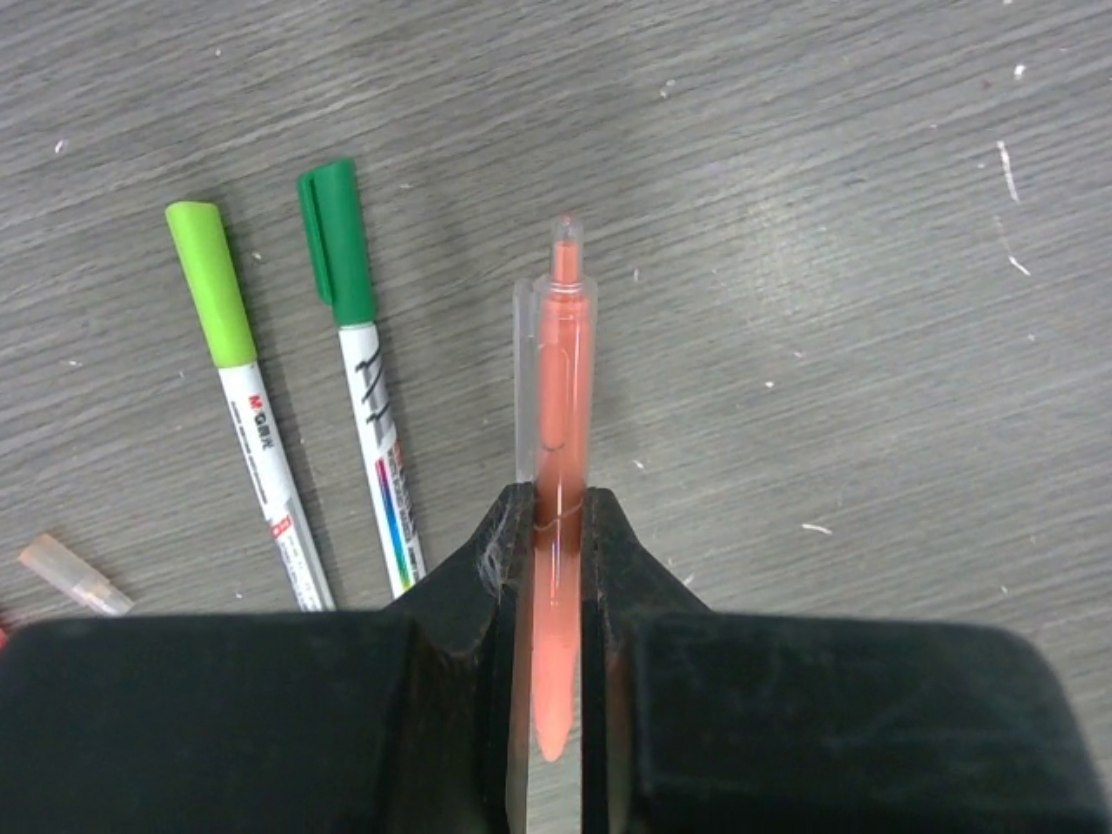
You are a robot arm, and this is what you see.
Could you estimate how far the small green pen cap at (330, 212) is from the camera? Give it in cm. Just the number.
16.9
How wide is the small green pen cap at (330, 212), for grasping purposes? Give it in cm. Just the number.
1.3
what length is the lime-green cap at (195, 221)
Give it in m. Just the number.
0.042
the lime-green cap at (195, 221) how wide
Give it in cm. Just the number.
1.1
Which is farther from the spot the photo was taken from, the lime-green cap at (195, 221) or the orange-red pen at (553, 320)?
lime-green cap
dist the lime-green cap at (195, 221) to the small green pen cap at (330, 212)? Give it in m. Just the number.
0.033
